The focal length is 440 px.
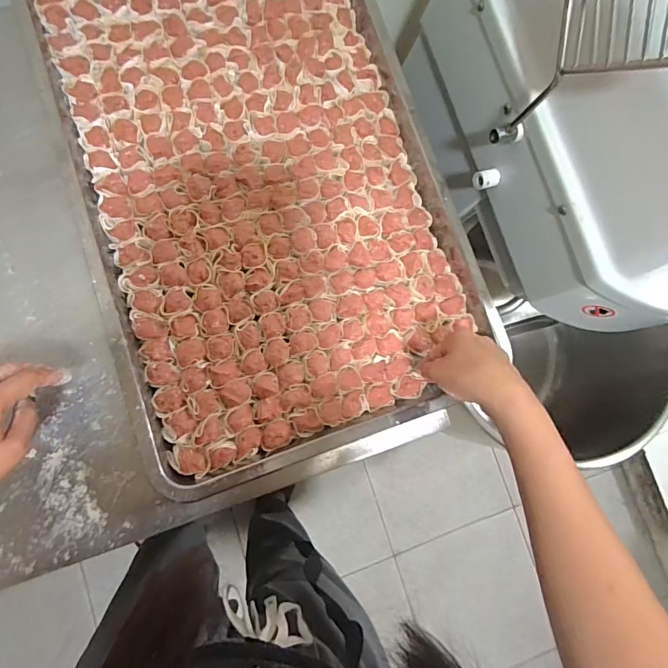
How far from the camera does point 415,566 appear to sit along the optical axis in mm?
1284

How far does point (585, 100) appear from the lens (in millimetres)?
469

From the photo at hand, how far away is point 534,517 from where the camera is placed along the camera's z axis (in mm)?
339

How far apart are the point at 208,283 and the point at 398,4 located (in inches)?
21.65

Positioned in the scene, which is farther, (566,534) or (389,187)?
(389,187)

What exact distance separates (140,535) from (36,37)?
51.9 centimetres

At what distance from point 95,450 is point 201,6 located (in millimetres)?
500

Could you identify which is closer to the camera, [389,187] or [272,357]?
[272,357]

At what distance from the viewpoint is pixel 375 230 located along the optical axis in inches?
19.57

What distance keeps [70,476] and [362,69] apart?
1.805 feet

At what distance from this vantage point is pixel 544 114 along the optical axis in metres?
0.507

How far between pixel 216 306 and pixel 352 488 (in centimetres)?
97.8

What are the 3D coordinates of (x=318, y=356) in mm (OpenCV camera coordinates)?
(-18, 23, 457)

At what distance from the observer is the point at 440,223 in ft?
1.708

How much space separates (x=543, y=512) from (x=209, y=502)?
0.977 ft

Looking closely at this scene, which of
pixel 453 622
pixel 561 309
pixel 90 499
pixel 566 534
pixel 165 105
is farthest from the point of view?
pixel 453 622

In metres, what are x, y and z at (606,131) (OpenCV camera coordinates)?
(0.267, -0.201, 0.463)

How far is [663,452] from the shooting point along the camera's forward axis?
141.1 centimetres

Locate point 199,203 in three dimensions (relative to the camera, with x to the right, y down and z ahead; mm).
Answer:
(-144, -139, 453)

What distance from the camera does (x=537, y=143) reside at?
0.526 meters

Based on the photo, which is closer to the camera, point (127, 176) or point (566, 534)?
point (566, 534)

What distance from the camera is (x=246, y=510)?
3.865ft

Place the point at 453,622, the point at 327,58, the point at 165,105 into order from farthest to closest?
the point at 453,622
the point at 327,58
the point at 165,105
